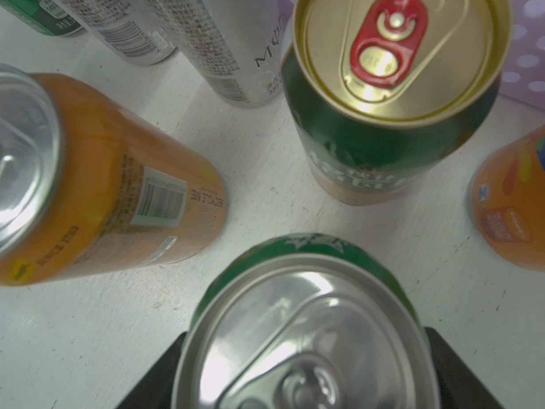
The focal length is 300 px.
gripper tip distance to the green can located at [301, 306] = 1.4 in
